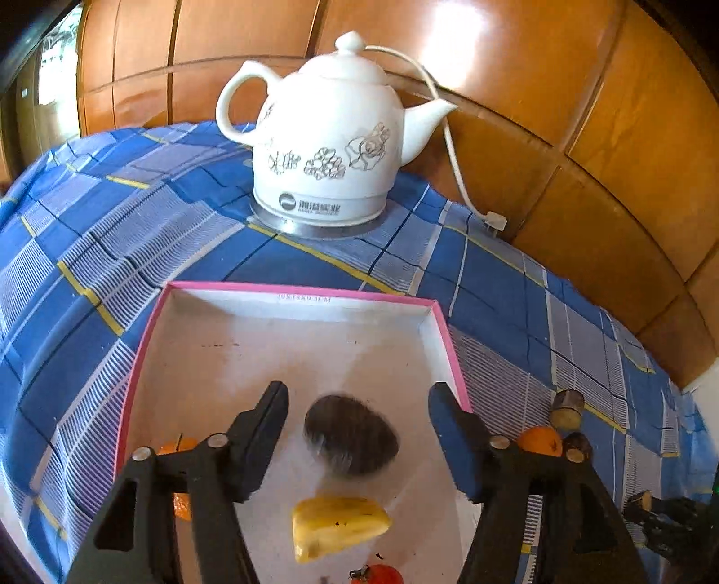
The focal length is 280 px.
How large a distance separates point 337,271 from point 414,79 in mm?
300

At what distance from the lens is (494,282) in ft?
0.920

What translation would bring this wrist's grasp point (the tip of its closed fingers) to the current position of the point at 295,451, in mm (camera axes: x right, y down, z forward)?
(-34, 42, 6)

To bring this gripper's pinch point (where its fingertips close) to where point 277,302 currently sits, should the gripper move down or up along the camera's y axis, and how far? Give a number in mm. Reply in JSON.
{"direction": "up", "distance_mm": 42}

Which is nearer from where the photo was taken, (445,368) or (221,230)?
(445,368)

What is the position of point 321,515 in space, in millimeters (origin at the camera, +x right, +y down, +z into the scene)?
(-15, 84, 92)

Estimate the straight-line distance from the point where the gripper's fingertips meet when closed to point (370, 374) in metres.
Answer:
0.048

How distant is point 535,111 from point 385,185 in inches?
9.92

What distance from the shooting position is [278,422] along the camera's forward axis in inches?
3.59

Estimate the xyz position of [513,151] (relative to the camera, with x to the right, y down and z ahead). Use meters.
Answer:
(0.214, -0.223, 0.287)

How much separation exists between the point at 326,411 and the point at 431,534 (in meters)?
0.101

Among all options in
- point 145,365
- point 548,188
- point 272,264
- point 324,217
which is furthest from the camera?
point 548,188

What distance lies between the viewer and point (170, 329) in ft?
0.494

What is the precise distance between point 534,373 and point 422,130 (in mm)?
253

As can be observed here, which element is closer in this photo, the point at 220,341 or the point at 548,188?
the point at 220,341

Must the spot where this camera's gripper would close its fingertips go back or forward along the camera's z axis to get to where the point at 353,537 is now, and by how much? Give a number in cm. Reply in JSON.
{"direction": "back", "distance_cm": 3.6}

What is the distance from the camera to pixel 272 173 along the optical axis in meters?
0.215

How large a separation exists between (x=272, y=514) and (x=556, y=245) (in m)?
0.478

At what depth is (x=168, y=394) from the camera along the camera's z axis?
133 millimetres

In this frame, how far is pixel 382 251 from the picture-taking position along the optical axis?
26.3 centimetres

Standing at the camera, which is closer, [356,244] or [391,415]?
[391,415]

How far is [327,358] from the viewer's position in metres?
0.177

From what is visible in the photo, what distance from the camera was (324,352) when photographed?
0.587 feet

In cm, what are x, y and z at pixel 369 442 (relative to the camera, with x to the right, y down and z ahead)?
(0.5, 6.1, 12.1)

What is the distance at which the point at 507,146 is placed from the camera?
286 millimetres

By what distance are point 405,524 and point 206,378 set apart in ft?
0.479

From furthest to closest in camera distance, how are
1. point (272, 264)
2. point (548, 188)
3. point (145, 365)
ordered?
1. point (548, 188)
2. point (272, 264)
3. point (145, 365)
